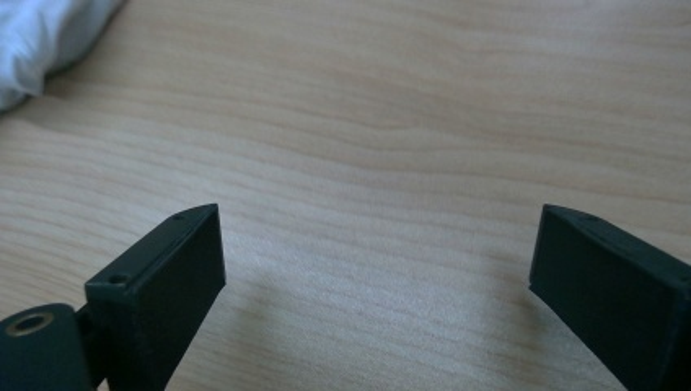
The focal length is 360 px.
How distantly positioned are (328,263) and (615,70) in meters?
0.139

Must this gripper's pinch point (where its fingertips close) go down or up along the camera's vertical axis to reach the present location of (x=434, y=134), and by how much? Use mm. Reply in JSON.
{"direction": "up", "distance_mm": 29}

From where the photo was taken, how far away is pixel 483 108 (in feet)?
0.454

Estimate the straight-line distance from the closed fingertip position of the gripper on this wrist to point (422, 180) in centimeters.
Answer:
2.6

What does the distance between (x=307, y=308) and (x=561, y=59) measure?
143 mm

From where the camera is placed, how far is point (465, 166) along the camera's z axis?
12.7 centimetres

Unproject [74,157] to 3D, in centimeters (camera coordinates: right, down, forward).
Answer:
(-10.7, -1.5, 13.9)

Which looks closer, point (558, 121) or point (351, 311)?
point (351, 311)

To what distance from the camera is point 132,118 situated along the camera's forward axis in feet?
0.481

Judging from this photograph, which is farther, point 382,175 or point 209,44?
point 209,44

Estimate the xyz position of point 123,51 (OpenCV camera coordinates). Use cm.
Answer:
(-10.5, -6.8, 16.6)

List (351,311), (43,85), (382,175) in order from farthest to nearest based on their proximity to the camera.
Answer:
1. (43,85)
2. (382,175)
3. (351,311)

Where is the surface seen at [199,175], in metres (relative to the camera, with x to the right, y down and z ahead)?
(-0.054, -0.007, 0.132)

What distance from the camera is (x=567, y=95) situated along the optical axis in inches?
5.47

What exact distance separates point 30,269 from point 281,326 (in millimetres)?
90

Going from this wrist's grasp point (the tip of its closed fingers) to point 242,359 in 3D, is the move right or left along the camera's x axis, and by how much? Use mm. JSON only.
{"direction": "left", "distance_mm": 39}

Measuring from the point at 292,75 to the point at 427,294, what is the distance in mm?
104

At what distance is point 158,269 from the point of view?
6.2 centimetres

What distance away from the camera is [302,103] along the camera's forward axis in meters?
0.144

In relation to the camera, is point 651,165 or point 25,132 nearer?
point 651,165

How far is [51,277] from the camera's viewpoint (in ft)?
0.386

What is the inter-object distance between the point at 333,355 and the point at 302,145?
0.074m

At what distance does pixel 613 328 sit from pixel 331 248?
2.95 inches

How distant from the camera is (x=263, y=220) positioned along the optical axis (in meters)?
0.122

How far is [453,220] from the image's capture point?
118 millimetres

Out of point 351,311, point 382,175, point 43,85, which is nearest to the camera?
point 351,311

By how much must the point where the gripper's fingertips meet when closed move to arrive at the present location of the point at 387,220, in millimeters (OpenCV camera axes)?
(5, 2, 7)
